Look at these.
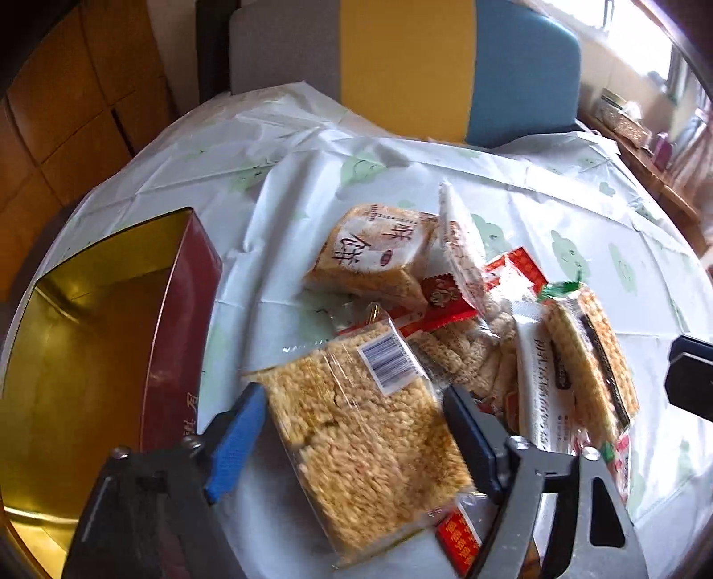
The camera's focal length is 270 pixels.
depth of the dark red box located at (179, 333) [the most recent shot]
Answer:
11.8 centimetres.
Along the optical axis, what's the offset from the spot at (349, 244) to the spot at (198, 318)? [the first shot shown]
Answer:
-2.3 centimetres.
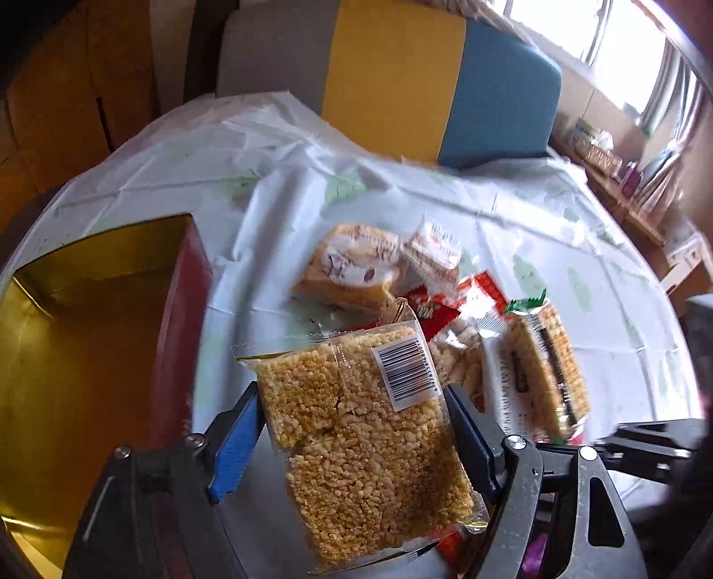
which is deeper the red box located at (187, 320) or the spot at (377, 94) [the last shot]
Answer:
The spot at (377, 94).
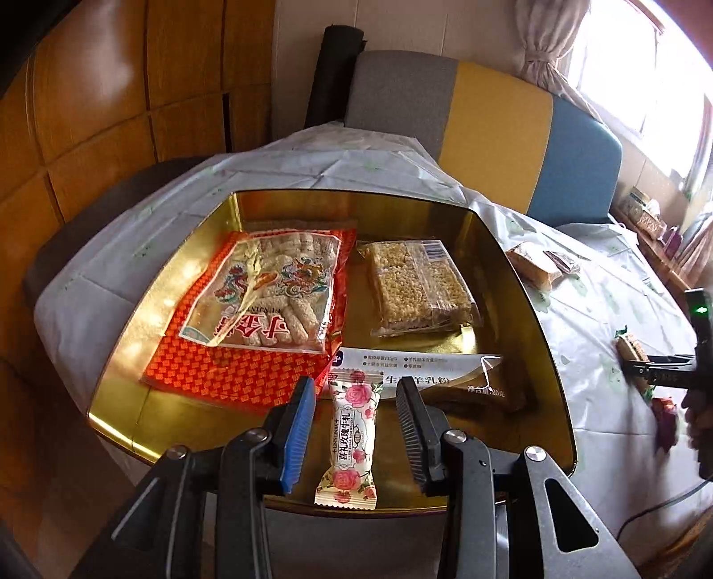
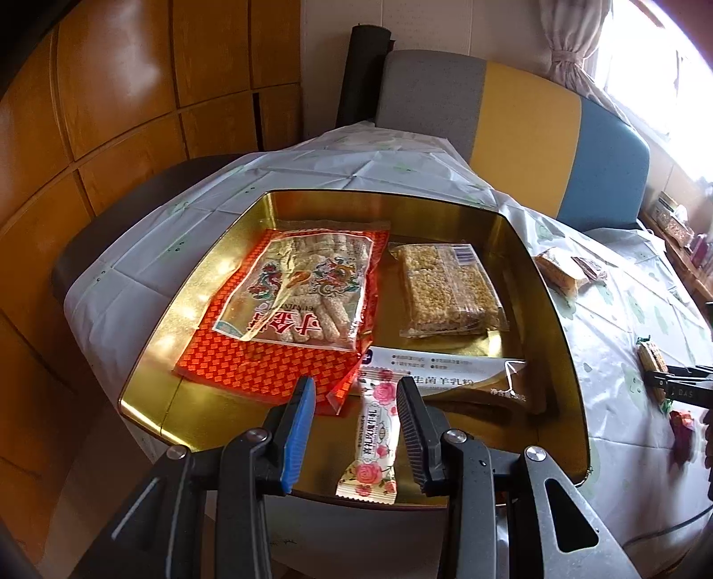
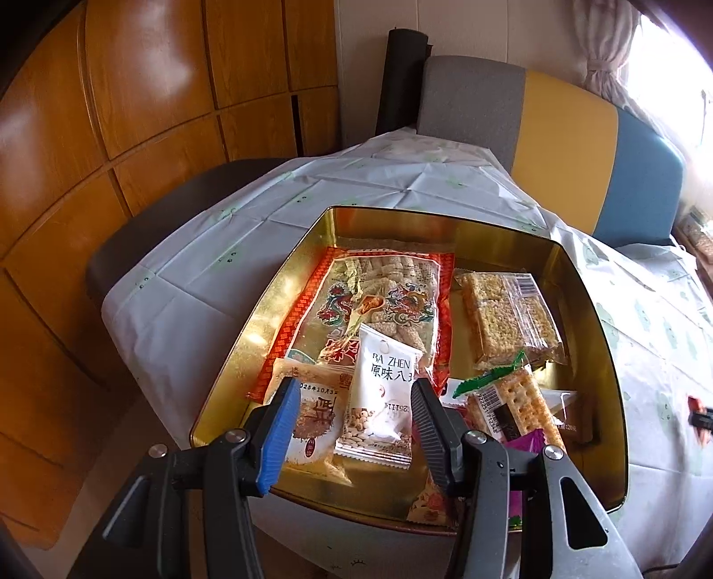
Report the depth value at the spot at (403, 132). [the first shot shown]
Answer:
67.5 centimetres.
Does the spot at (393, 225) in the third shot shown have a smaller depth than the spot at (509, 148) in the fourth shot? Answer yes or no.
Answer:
Yes.
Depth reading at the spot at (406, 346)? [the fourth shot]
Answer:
19.8 centimetres.
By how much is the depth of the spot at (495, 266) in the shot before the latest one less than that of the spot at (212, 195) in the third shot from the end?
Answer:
10.1 centimetres.
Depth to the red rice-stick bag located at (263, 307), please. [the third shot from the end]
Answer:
20.1 centimetres.
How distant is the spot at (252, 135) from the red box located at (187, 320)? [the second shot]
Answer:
36.0 centimetres.
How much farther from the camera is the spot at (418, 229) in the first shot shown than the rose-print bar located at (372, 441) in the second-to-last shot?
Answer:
2.5 centimetres.
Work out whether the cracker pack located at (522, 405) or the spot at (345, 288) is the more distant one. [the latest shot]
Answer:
The spot at (345, 288).
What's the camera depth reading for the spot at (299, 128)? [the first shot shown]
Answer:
33.8 centimetres.
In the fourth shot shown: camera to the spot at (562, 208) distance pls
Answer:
72.5 centimetres.
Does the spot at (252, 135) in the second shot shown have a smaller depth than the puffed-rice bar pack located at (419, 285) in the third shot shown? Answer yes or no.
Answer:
No.
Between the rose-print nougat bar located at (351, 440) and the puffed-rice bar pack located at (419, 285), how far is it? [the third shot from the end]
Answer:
12.7 centimetres.
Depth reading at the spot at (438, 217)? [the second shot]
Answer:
26.9 centimetres.
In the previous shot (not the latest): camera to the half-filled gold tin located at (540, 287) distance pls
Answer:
18.1 centimetres.
